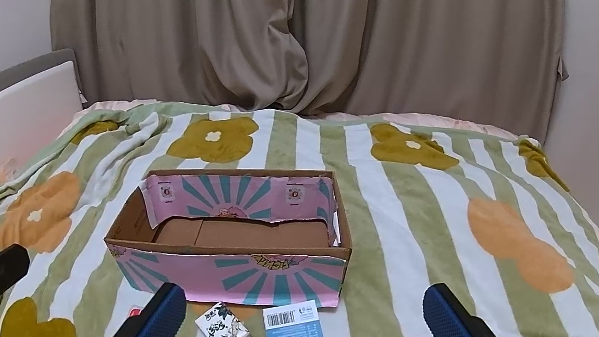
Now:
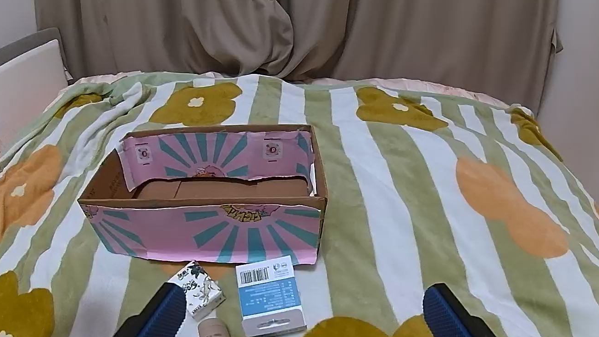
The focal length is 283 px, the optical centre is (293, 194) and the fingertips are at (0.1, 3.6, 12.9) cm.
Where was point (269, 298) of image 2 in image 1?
out of view
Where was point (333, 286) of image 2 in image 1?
[354, 327]
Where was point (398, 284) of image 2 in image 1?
[415, 324]
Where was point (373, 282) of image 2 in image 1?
[391, 322]
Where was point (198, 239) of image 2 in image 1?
[226, 283]
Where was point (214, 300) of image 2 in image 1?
out of view
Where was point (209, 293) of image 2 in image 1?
[237, 334]
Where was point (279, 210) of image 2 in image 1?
[307, 259]
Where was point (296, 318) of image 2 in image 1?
out of view
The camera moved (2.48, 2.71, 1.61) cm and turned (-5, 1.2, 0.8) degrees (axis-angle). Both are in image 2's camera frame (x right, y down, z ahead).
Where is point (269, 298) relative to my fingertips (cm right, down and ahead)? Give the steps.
Same point in image 1: out of view, so can't triangulate
Depth by eye ~ 29.4 cm
Right of the camera ~ -2.6 cm
Down from the camera ~ 11.4 cm
From the fingertips = (right, down, depth) - fingertips = (-2.6, 11.4, 29.4) - (0.1, 3.6, 12.9) = (-2.7, 7.8, 16.5) cm
Between the fingers? no
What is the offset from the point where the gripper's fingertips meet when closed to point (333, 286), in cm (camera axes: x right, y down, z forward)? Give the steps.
Same point in image 1: (354, 327)
Lens distortion: too large to triangulate
Depth by eye ~ 31.4 cm
Right of the camera ~ 4.6 cm
Down from the camera ~ 10.7 cm
From the fingertips = (right, down, depth) - fingertips = (4.6, 10.7, 31.4) - (0.1, 3.6, 12.9) = (4.5, 7.1, 18.5) cm
Between the fingers? no
